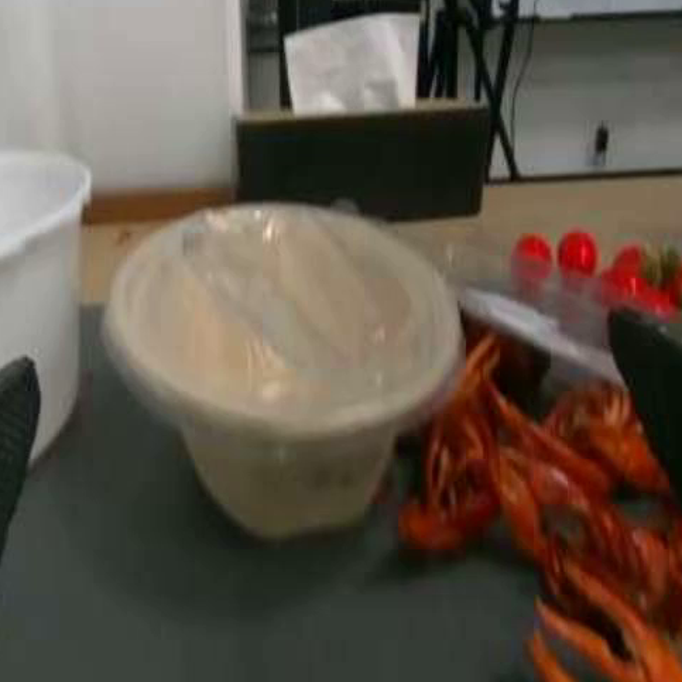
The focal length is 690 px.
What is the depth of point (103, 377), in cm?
40.1
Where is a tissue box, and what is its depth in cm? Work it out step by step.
Pixel: (401, 164)
Edges: (238, 167), (484, 157)
Size in the image = sqrt((484 - 238)**2 + (167 - 157)**2) = 246 px
Real size ~ 22.9 cm
Distance from the camera = focal length * real size / size in the image = 690 * 22.9 / 246 = 64.2 cm
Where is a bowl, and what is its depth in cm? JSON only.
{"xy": [316, 329], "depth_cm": 33.1}
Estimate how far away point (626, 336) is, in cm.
11.4
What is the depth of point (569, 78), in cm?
259.7
